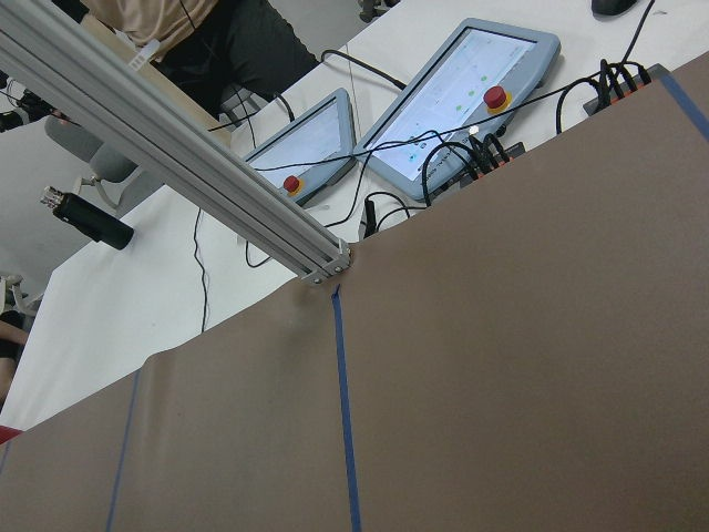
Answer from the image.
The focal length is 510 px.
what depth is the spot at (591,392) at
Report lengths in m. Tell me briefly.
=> Estimated at 0.389 m.
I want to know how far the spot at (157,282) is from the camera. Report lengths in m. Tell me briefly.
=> I'd estimate 1.150 m.
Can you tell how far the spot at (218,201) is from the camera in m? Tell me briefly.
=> Approximately 0.515 m.
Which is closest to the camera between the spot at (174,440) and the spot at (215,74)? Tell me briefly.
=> Should be the spot at (174,440).
